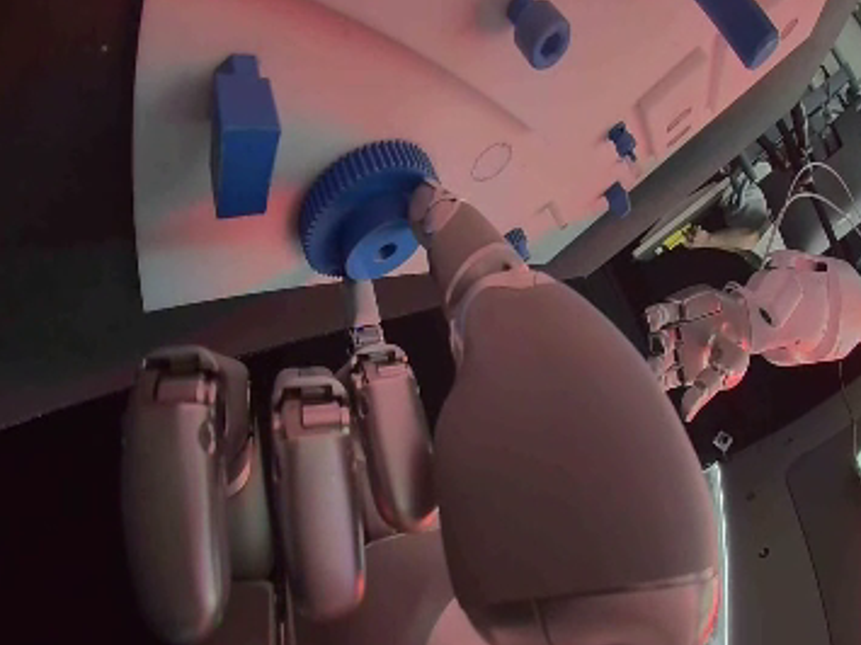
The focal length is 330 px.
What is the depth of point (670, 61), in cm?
13.6
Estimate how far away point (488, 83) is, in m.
0.09
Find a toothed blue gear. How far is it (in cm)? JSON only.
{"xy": [352, 221], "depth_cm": 11.4}
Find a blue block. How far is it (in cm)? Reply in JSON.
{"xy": [243, 120], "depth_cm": 5.2}
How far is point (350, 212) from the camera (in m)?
0.11
